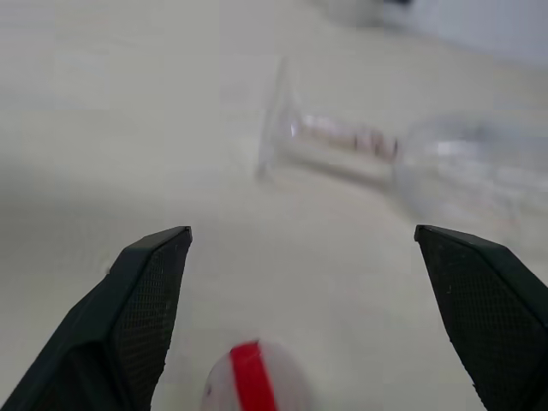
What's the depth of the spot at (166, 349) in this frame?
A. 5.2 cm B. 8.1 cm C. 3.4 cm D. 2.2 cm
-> B.
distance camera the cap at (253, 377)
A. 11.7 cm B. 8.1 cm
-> A.
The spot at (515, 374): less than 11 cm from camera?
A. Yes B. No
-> A.
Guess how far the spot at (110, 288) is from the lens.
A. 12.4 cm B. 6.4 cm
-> B.
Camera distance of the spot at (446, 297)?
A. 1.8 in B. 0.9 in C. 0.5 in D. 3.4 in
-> D.
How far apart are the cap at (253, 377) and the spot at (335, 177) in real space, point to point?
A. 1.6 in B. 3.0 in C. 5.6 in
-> C.
